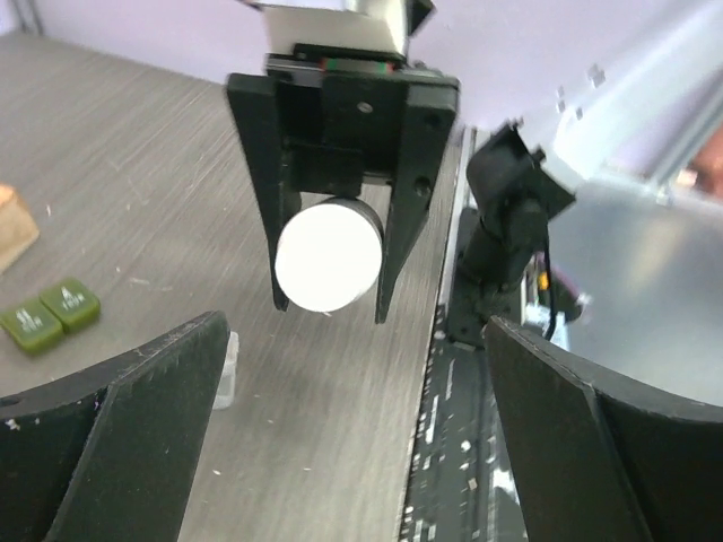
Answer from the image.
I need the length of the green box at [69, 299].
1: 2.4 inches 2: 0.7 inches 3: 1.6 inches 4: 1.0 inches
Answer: 3
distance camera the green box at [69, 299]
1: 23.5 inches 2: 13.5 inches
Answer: 2
